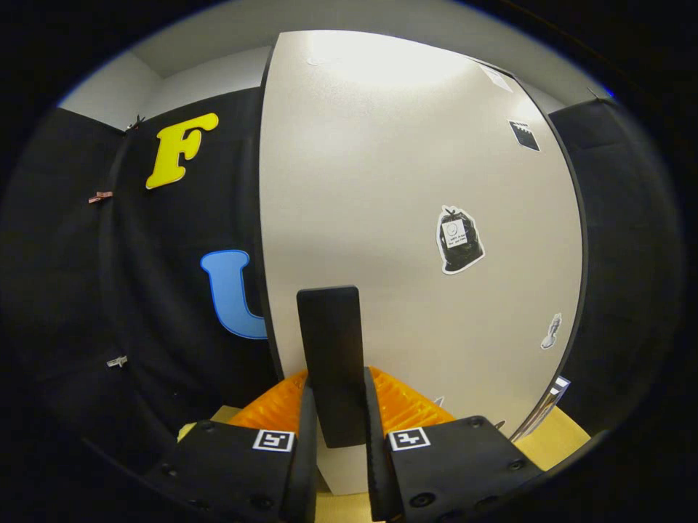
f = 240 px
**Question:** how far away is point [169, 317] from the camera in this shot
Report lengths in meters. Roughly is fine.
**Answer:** 0.58 m

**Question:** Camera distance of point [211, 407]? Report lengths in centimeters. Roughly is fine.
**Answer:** 57 cm

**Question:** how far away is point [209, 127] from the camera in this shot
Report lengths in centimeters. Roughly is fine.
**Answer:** 58 cm

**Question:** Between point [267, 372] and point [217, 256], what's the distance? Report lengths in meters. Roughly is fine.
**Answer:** 0.42 m

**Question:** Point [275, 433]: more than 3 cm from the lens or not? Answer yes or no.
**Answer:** Yes

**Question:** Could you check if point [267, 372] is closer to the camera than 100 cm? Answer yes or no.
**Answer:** Yes

